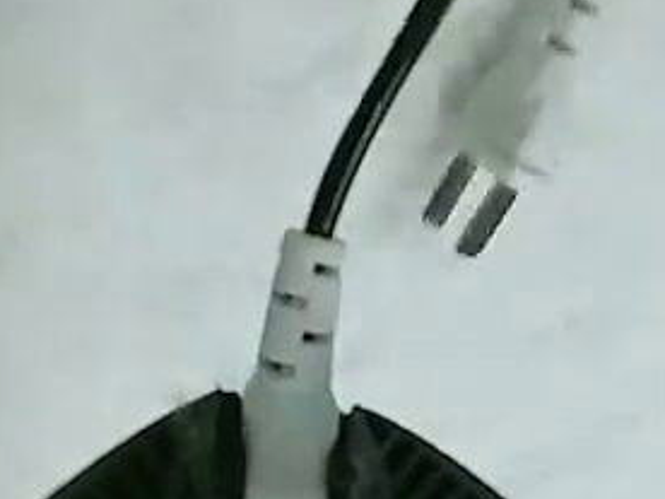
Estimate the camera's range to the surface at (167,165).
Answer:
around 214 millimetres
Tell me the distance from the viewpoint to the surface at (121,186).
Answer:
around 215 millimetres
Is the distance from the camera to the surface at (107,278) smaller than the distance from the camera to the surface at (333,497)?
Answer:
no
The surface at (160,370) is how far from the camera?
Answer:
around 230 millimetres
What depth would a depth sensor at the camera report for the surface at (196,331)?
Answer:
around 228 millimetres
